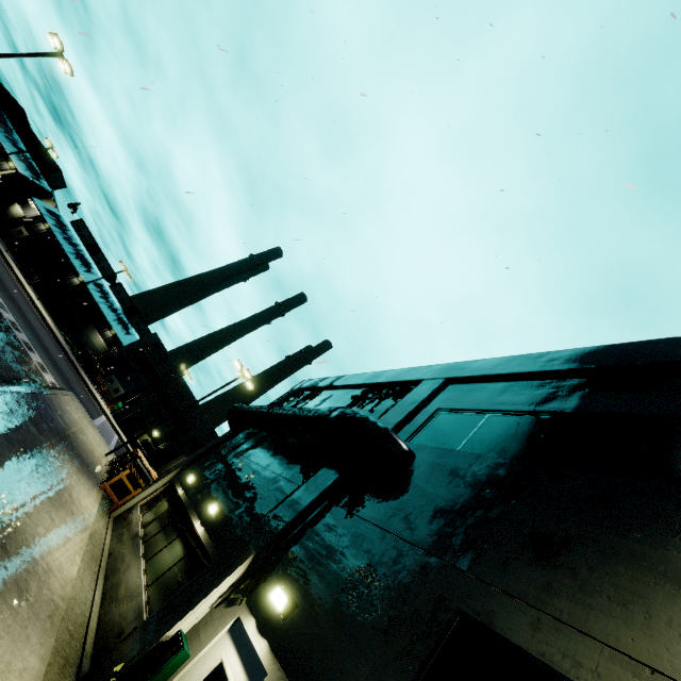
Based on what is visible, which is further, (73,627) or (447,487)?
(73,627)

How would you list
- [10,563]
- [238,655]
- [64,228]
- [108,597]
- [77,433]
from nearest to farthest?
[238,655]
[10,563]
[108,597]
[77,433]
[64,228]

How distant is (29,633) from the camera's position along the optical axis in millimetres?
5227

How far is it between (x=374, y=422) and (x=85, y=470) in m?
13.5

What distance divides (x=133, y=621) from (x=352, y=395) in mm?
9042

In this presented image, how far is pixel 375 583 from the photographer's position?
5.01 metres

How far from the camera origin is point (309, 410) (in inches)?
409

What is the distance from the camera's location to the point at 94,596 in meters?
8.38

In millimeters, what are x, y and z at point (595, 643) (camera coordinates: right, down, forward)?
(2400, 2851, 3207)

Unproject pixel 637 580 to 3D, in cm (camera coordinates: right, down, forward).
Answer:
(306, 247, 350)

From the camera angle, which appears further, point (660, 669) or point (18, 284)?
point (18, 284)

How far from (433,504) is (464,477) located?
0.78 meters

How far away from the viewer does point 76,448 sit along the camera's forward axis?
49.1 ft

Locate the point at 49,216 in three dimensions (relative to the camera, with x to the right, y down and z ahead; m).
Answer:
(-42.57, -18.13, 49.81)

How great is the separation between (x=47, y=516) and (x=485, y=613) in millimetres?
9831

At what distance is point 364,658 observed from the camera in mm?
4105

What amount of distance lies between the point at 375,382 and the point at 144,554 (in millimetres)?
9086

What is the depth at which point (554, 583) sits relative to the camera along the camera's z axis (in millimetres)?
3848

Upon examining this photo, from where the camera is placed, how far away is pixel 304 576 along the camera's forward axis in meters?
5.85

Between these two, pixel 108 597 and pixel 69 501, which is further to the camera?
pixel 69 501

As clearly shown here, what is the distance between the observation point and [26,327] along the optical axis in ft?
76.9

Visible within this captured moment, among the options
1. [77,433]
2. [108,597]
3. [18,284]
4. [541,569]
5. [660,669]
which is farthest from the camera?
[18,284]

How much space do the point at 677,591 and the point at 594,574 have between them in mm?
669
